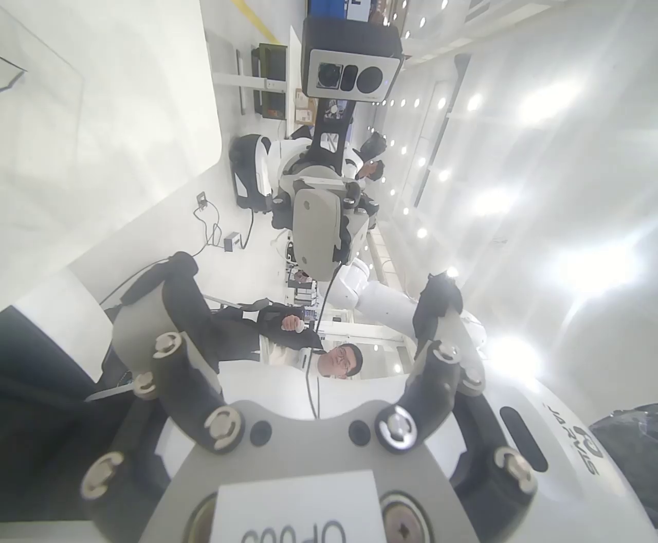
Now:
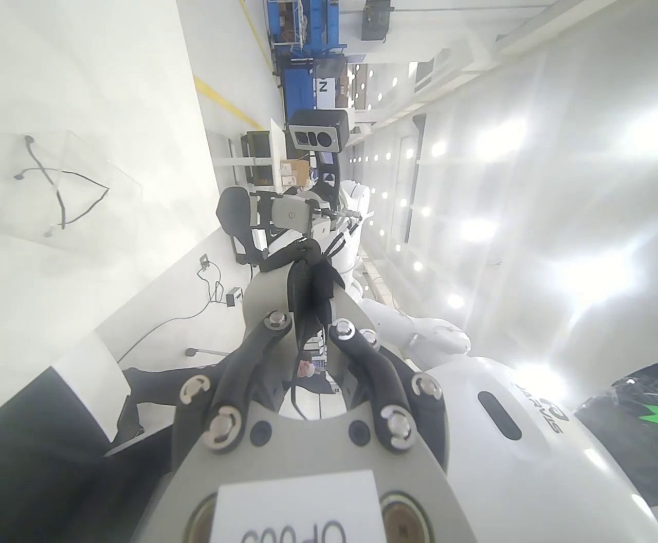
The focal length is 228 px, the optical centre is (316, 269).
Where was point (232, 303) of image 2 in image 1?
[230, 248]
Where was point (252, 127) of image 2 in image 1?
[266, 39]
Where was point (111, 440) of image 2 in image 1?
[95, 381]
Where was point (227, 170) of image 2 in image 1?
[233, 92]
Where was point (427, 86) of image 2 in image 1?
[482, 15]
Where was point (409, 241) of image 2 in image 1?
[419, 206]
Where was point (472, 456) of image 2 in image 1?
hidden
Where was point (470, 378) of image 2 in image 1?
[493, 389]
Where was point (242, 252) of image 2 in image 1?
[244, 194]
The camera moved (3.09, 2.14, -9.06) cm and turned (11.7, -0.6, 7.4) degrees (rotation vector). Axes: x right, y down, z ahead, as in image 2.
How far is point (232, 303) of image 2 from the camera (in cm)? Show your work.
In image 1: (230, 248)
Lens distortion: small
Without the rotation = (230, 248) rotated by (-11.7, 0.6, -7.4) degrees = (233, 306)
Shift in y = 306 - 303 = 3 px, too small to triangulate
Depth ~ 231.8 cm
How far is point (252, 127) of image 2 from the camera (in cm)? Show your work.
In image 1: (266, 39)
Lens distortion: small
Without the rotation = (266, 39) rotated by (-11.7, 0.6, -7.4) degrees = (254, 125)
Shift in x = 254 - 252 = 2 px, too small to triangulate
Depth ~ 328.1 cm
